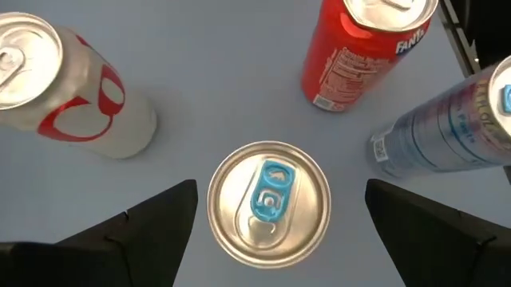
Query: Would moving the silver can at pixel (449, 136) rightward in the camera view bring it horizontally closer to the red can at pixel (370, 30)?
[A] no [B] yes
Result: [A]
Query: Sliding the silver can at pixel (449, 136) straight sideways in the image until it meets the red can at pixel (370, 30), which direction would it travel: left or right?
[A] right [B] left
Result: [B]
